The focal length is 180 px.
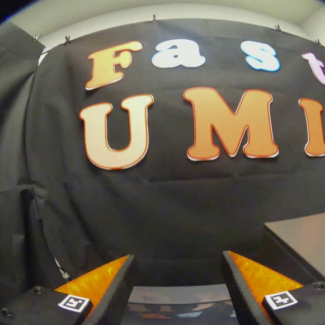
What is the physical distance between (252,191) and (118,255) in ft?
1.73

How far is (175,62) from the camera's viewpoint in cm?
60.7

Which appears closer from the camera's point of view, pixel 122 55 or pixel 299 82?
pixel 299 82

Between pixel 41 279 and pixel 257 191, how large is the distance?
1.02 metres

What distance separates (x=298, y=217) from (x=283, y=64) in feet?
2.34

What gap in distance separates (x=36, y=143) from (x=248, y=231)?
0.91 m

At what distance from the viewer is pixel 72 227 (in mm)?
620

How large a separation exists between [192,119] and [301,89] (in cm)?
48.7

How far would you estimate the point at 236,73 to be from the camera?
56.5cm

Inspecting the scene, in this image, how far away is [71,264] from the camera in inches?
23.83

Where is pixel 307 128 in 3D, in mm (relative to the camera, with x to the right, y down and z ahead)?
(520, -166, 506)

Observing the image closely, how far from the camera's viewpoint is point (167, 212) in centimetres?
54.7

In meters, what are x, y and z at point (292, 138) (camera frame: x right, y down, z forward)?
(0.438, -0.111, 0.509)

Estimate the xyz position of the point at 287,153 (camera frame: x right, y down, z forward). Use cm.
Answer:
(40.8, -4.9, 50.7)

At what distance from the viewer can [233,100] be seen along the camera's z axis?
0.55 meters

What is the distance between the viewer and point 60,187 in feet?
2.10

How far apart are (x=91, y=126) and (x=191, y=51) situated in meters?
0.52

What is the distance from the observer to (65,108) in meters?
0.66

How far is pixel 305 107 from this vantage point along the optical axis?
0.51 metres
